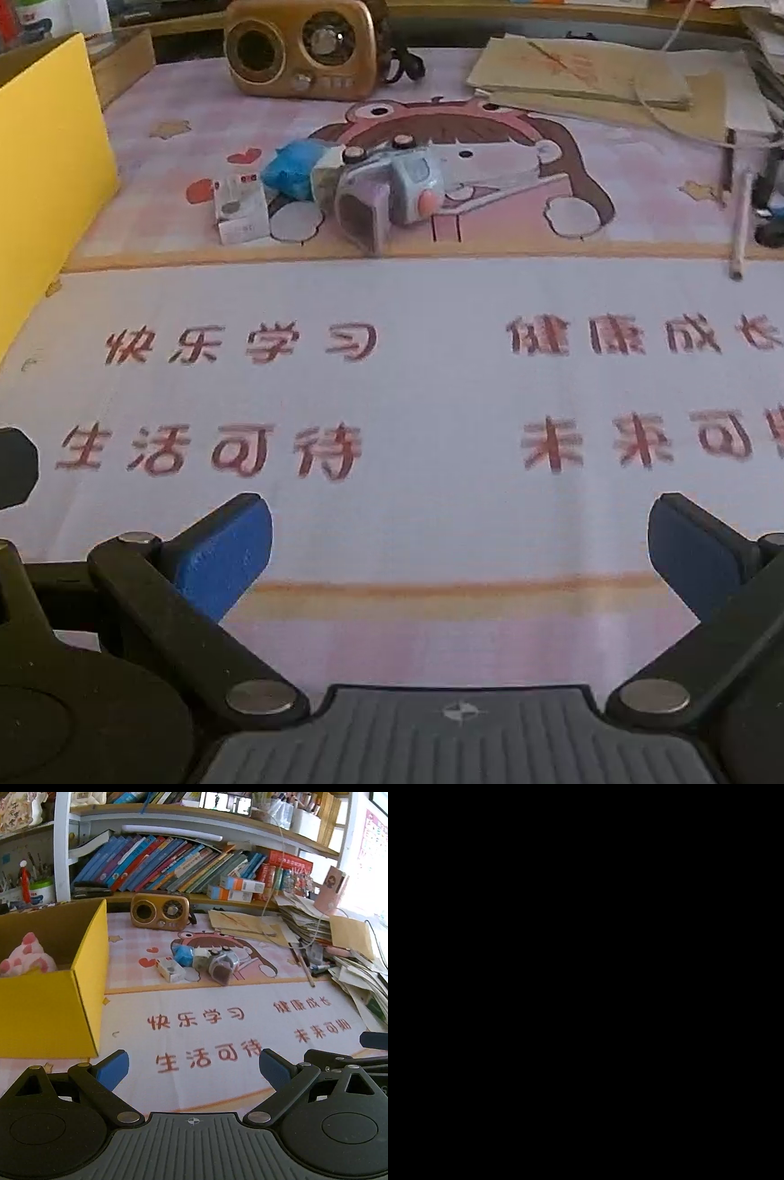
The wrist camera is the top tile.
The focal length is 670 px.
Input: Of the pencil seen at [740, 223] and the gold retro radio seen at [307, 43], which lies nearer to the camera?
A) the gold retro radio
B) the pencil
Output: B)
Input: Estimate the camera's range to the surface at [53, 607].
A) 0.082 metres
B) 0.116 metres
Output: A)
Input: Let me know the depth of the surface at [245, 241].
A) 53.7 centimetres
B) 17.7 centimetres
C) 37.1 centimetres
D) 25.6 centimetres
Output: C)
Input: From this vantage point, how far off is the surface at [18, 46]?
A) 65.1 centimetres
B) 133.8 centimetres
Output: A)
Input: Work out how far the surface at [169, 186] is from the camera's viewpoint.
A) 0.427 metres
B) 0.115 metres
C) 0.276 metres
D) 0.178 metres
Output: A)
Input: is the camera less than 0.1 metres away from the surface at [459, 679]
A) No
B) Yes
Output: A)
